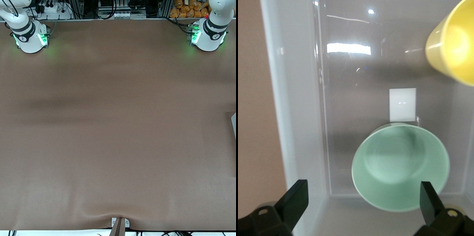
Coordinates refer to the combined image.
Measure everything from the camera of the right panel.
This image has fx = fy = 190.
Tell me which way, left or right, the TCP should go for the white label @ (402,104). Format: JSON
Answer: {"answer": "right"}
How far are the tips of the gripper jaws from the bowl @ (401,166), in inches? Format: JSON
Answer: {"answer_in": 5.1}
In the approach direction, what's the distance between the fingertips and the white label @ (402,104), in inches? Format: JSON
Answer: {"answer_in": 4.0}
